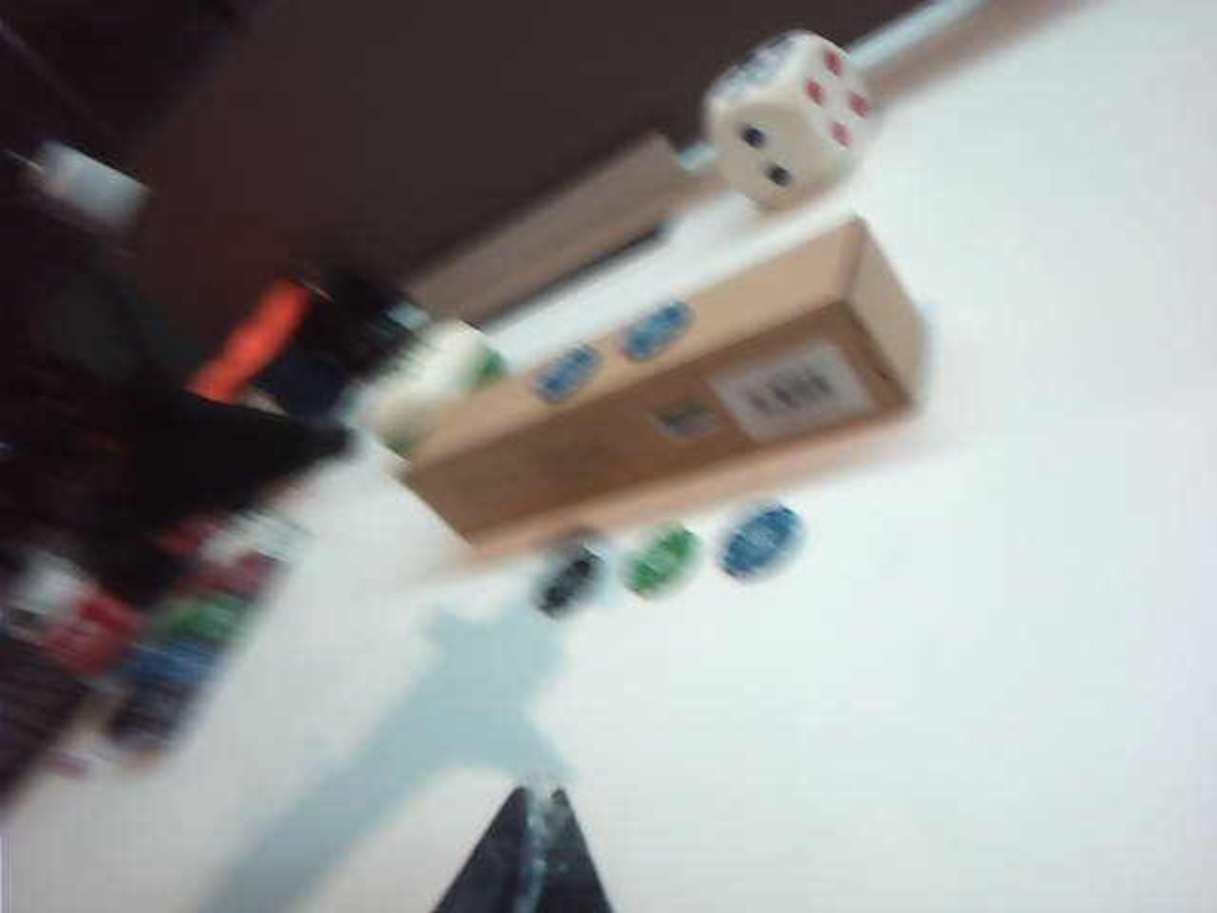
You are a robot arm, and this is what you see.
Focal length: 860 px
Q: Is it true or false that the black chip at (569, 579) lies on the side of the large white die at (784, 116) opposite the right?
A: true
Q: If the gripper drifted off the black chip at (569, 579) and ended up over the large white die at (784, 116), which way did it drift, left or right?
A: right
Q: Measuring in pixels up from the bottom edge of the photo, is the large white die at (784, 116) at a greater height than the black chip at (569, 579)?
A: yes
